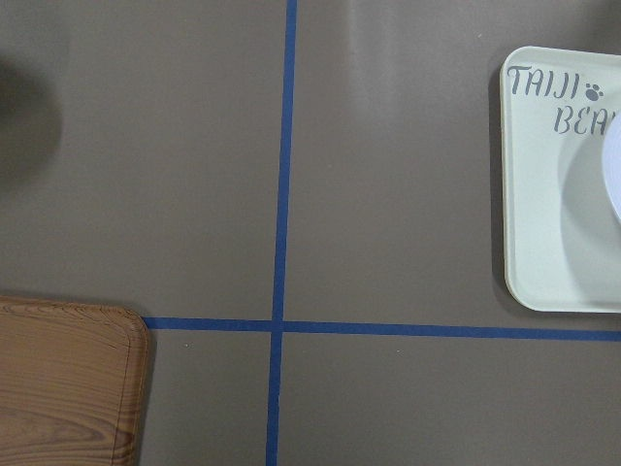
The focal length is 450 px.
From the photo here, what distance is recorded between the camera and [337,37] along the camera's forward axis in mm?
452

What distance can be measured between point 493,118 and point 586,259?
16.8cm

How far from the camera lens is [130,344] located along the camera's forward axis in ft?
1.257

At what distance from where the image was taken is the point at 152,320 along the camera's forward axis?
39.8 centimetres

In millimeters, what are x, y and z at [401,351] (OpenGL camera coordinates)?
(84, -108, -419)

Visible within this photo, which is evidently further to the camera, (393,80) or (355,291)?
(393,80)

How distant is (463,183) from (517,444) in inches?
9.88

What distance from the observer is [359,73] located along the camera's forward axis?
0.450 m

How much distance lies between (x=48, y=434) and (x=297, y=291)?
0.766 feet

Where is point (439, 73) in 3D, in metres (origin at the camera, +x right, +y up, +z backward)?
(0.130, 0.165, -0.459)

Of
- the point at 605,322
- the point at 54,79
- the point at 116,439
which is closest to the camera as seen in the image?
the point at 116,439

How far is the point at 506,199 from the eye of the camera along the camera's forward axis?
0.438 m

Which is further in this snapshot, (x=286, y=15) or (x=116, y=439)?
(x=286, y=15)

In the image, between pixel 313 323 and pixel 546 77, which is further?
pixel 546 77

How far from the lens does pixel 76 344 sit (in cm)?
37.6

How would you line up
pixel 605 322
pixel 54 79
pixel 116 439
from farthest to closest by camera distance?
pixel 605 322 > pixel 54 79 > pixel 116 439

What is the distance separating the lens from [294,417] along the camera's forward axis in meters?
0.401

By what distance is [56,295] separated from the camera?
1.286 feet

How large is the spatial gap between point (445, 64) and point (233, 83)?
0.708 ft

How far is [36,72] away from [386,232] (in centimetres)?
35.9

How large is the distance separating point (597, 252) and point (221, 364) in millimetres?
381

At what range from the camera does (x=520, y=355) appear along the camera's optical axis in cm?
43.0

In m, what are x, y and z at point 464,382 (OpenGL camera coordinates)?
(0.143, -0.137, -0.421)
